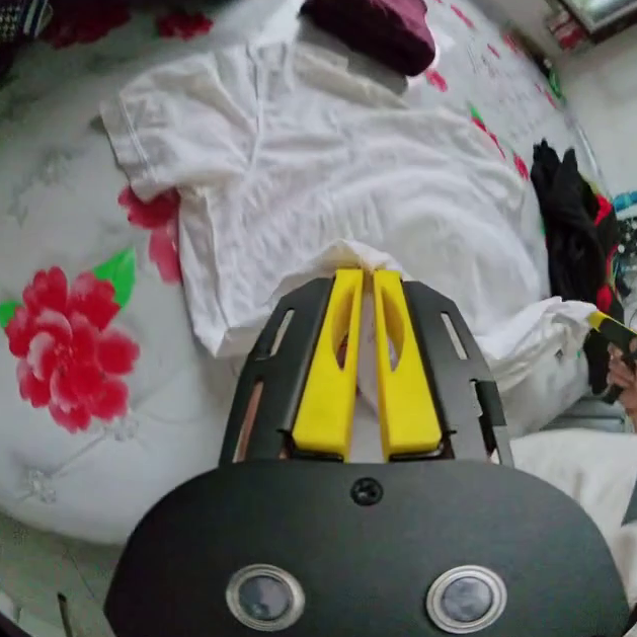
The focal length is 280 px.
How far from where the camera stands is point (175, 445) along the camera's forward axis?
270 millimetres

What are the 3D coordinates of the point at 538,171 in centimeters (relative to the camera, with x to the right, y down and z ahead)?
(69.7, -45.7, 65.0)

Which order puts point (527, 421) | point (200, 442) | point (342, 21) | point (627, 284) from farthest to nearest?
point (627, 284) > point (527, 421) > point (342, 21) > point (200, 442)

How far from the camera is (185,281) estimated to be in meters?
0.287

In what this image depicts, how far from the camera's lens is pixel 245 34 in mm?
324

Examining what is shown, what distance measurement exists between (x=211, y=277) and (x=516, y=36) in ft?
8.570

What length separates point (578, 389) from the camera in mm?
650

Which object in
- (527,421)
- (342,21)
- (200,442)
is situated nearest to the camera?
(200,442)

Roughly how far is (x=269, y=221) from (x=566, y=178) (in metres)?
0.936

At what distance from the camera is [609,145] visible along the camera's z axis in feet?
3.310

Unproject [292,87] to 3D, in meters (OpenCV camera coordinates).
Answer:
(-0.057, -0.349, 0.350)

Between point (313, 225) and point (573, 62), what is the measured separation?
2727 millimetres

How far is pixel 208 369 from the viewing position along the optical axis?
0.292 meters

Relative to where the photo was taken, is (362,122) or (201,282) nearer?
(201,282)

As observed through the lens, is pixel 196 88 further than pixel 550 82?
No

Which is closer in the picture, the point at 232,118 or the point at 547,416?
the point at 232,118

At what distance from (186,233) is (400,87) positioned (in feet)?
1.709

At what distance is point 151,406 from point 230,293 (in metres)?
0.146

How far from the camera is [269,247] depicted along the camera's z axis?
0.321 metres

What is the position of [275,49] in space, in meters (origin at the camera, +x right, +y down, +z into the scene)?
(-0.097, -0.441, 0.344)

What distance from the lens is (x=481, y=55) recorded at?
0.682 metres

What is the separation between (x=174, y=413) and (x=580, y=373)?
104.0cm

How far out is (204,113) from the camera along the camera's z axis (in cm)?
30.0
